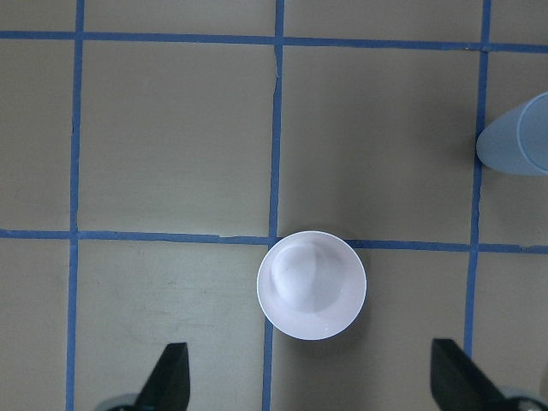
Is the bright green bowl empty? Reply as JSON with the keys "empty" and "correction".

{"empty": true, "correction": "The bowl is a pale pinkish white, not bright green."}

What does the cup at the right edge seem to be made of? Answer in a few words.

Probably plastic

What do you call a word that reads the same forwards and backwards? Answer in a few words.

A palindrome

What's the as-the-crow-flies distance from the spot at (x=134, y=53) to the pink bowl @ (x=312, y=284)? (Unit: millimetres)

About 349 millimeters

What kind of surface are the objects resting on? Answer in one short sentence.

They are on a flat, greyish-beige surface marked with a grid of blue lines.

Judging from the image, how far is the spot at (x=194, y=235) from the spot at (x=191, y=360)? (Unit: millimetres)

About 152 millimeters

